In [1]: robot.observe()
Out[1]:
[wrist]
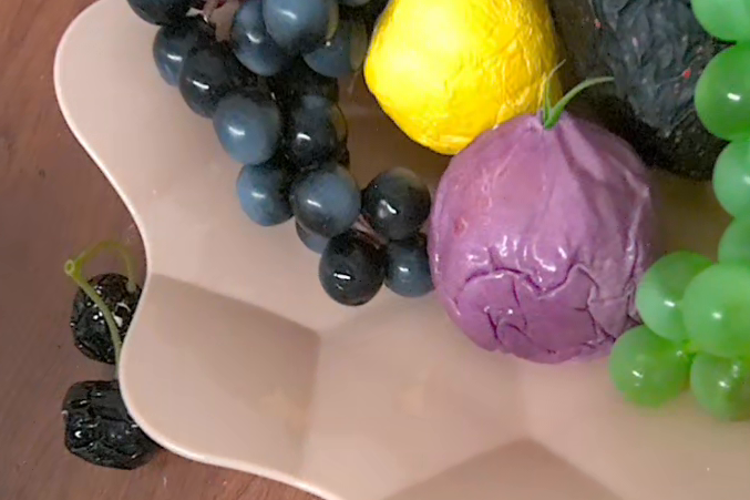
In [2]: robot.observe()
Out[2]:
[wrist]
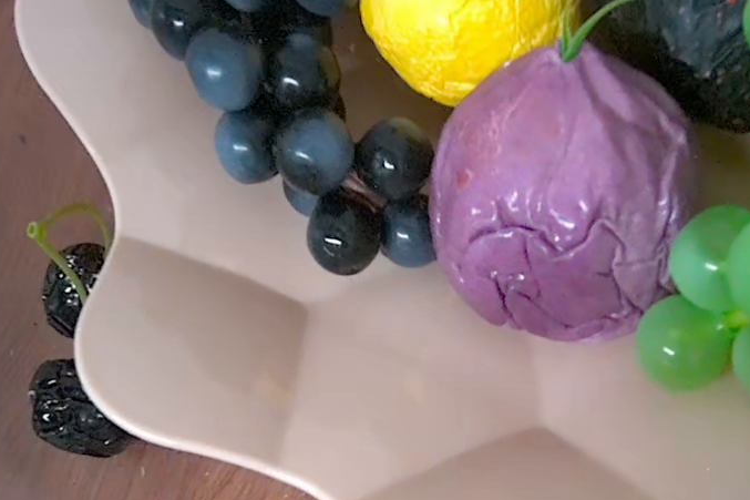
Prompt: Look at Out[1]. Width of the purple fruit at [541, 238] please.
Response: 5.4 cm

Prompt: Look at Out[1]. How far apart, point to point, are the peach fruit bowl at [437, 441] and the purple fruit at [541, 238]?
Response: 5.7 cm

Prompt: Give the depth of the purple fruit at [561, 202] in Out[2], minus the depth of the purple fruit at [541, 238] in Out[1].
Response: -2.5 cm

